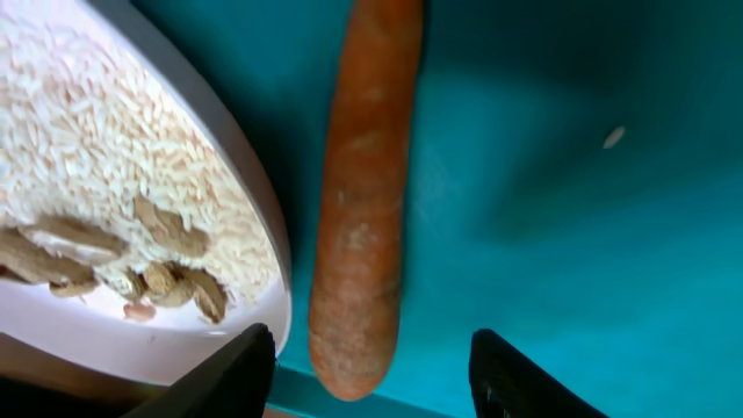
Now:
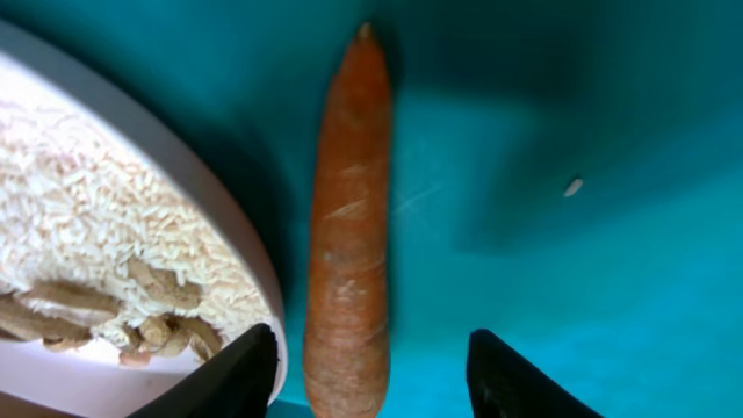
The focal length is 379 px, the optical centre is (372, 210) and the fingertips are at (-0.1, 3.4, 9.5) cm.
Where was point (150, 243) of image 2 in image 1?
[157, 182]
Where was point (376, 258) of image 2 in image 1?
[391, 201]
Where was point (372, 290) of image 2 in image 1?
[386, 238]
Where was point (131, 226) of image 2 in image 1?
[138, 162]
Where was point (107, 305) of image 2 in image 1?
[111, 245]
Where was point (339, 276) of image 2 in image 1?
[352, 219]
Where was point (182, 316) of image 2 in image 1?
[187, 266]
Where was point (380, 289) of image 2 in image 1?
[393, 239]
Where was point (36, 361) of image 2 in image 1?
[41, 307]
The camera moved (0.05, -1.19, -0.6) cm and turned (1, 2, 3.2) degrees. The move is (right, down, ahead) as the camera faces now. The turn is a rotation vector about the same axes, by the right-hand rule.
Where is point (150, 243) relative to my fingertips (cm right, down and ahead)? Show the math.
Match in image 1: (157, 182)
Lens distortion: small
With the camera's turn undone = (157, 182) rotated by (-1, -2, -3.2) degrees = (138, 201)
Shift in y = 201 - 243 = -42 px
Pixels from centre = 201 - 210 = -9 px
Depth = (focal length · move down - pixels from centre · move ahead) / shift = (379 · (-1.19) - (-9) · (-0.6)) / (-42) = (-451.01 - 5.4) / (-42) = -456.41 / (-42) = 10.9 cm
Right of the camera = (x - centre x) · depth / focal length = (150 - 372) · 10.9 / 379 = -6.4 cm
Down from the camera = (y - centre y) · depth / focal length = (243 - 210) · 10.9 / 379 = 0.9 cm
From the fingertips = (right, down, depth) - fingertips = (-6.4, 0.9, 10.9) - (-0.1, 3.4, 9.5) = (-6.3, -2.5, 1.4) cm
Would closing now pinch that exact spot? no
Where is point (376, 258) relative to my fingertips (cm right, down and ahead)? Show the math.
Match in image 1: (391, 201)
Lens distortion: small
With the camera's turn undone = (391, 201) rotated by (-1, -2, -3.2) degrees = (377, 207)
Shift in y = 207 - 258 = -51 px
Pixels from centre = 207 - 210 = -3 px
Depth = (focal length · move down - pixels from centre · move ahead) / shift = (379 · (-1.19) - (-3) · (-0.6)) / (-51) = (-451.01 - 1.8) / (-51) = -452.81 / (-51) = 8.9 cm
Right of the camera = (x - centre x) · depth / focal length = (376 - 372) · 8.9 / 379 = 0.1 cm
Down from the camera = (y - centre y) · depth / focal length = (258 - 210) · 8.9 / 379 = 1.1 cm
From the fingertips = (right, down, depth) - fingertips = (0.1, 1.1, 8.9) - (-0.1, 3.4, 9.5) = (0.2, -2.3, -0.6) cm
Would closing now pinch that exact spot? no
